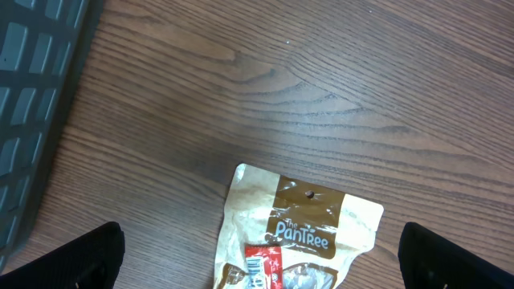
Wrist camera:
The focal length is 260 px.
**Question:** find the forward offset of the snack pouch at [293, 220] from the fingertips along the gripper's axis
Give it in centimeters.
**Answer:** 12.2

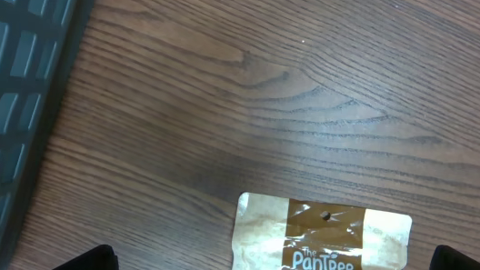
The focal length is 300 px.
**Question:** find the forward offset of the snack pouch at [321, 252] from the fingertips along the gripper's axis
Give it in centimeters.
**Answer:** 11.9

